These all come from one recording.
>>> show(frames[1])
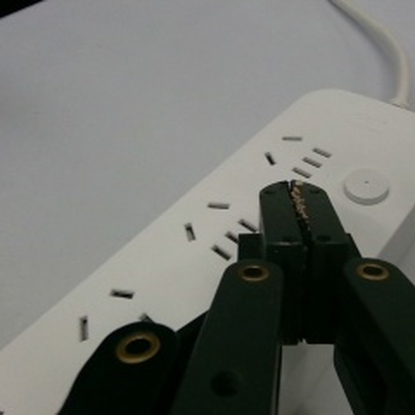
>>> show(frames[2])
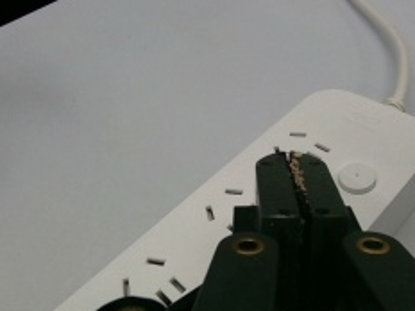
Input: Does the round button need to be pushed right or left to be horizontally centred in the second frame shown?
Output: Left
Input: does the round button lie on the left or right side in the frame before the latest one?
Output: Right
